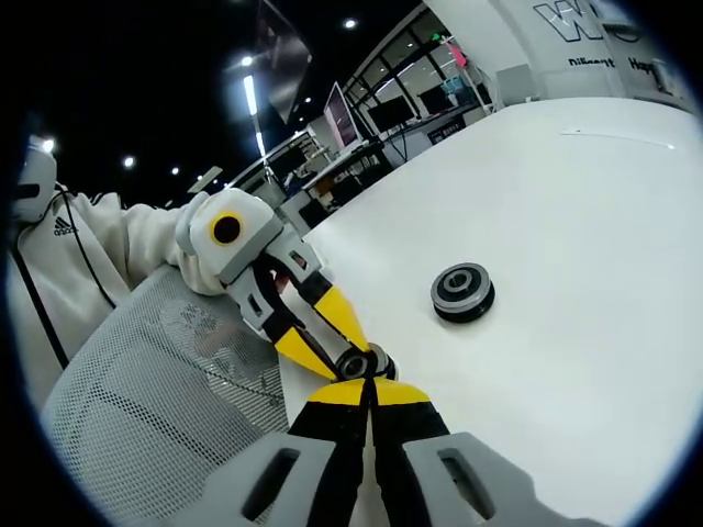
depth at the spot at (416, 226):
28.2 centimeters
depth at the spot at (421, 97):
263.9 centimeters
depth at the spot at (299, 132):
432.2 centimeters
